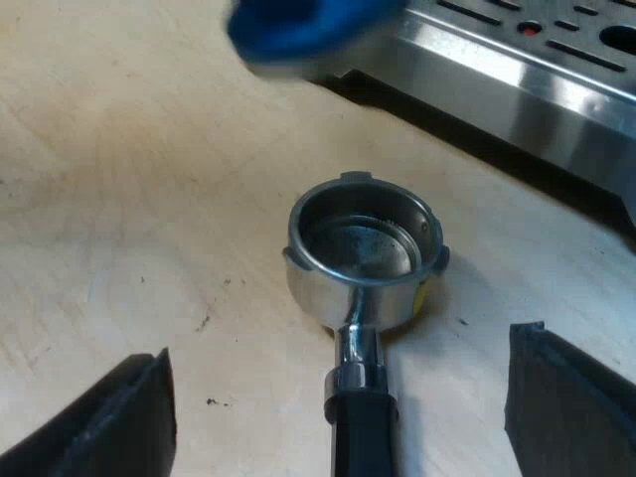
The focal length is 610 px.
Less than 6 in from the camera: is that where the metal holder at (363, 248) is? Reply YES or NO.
NO

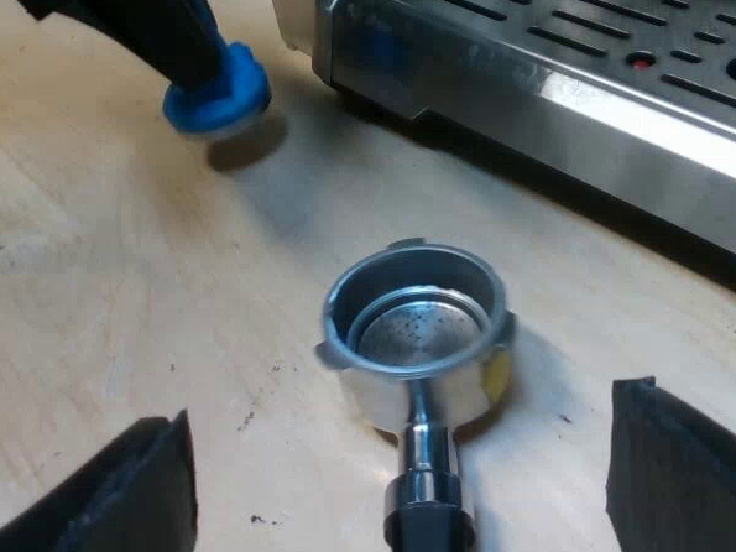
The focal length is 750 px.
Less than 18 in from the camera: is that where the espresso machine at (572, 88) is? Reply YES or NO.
YES

